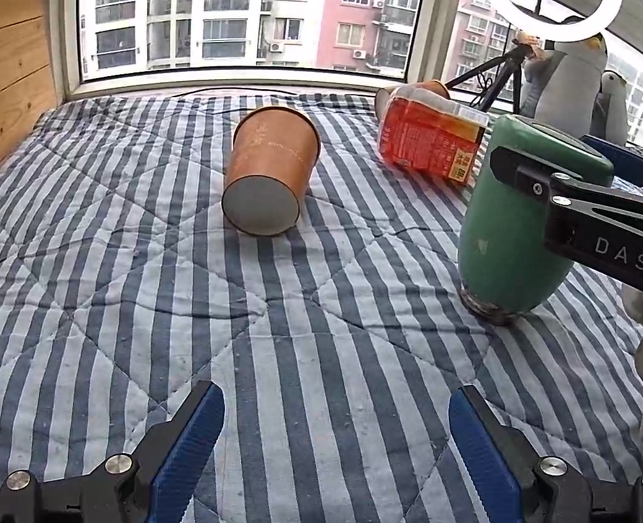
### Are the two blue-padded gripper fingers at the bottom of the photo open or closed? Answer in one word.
Open

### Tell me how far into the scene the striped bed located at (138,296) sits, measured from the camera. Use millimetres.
208

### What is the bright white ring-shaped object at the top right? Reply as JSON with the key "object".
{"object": "ring light"}

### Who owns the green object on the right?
Can't tell from the photo.

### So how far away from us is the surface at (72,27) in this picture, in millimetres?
485

